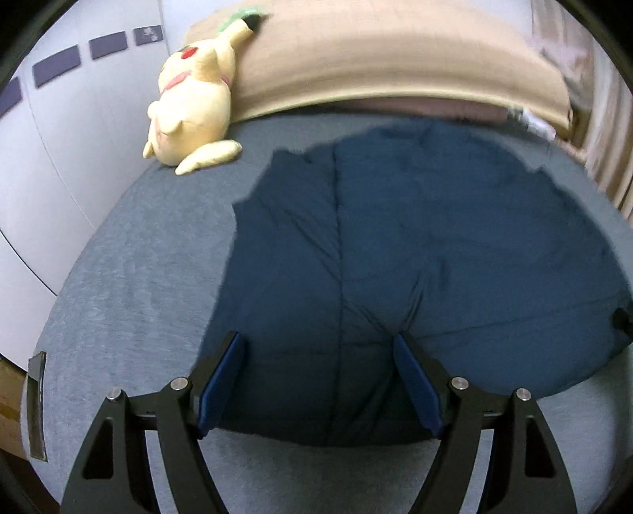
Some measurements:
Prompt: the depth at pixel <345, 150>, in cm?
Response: Roughly 22.5 centimeters.

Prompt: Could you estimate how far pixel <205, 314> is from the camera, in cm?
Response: 14.6 centimeters or so.

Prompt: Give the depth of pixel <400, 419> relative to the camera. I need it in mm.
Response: Maybe 92 millimeters.

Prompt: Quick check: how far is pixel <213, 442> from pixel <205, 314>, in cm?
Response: It's about 8.2 centimeters.

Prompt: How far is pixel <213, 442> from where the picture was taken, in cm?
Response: Roughly 9.4 centimeters from the viewpoint.

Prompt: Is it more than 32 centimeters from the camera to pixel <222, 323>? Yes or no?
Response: no

